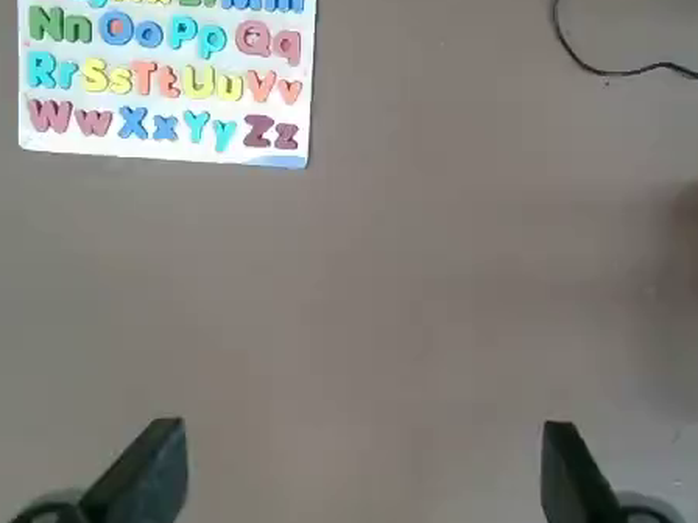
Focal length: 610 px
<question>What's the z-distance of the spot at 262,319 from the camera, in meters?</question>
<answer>I'd say 0.671 m.</answer>
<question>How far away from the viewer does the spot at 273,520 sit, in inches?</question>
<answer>It's 28.1 in away.</answer>
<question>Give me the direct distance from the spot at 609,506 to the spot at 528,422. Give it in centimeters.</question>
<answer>Around 60.3 cm.</answer>
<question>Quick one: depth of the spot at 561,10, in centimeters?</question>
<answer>The depth is 58.4 cm.</answer>
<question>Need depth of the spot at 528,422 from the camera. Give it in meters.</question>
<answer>About 0.668 m from the camera.</answer>
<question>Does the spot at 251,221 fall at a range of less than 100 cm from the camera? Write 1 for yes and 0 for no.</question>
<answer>1</answer>
